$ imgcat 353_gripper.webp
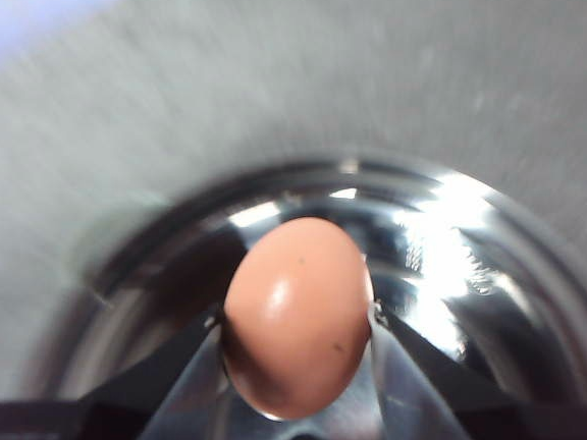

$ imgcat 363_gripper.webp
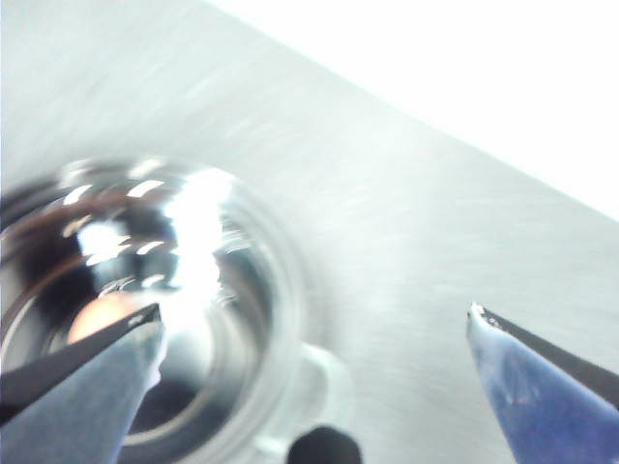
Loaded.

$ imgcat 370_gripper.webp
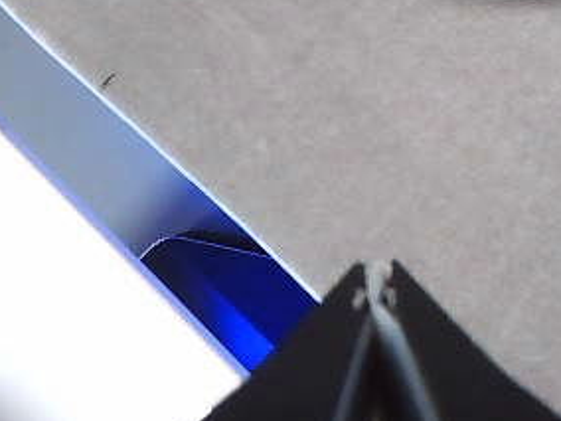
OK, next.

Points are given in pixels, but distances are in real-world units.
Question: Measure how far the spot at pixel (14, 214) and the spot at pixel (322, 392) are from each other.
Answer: 15.6 in.

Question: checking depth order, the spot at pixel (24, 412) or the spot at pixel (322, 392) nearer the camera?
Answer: The spot at pixel (322, 392).

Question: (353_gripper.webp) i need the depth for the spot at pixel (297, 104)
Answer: 18.1 in.

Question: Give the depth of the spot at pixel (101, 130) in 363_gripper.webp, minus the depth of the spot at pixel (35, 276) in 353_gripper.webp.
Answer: 3.8 in.

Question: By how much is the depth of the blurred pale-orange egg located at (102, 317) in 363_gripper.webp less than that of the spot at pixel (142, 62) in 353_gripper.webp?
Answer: 9.2 in.

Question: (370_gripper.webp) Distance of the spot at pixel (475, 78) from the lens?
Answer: 16.7 in.

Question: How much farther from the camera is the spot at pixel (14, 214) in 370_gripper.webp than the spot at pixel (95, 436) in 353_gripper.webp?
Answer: 16.0 in.

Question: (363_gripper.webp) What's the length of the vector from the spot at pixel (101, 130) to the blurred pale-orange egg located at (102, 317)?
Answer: 10.6 in.

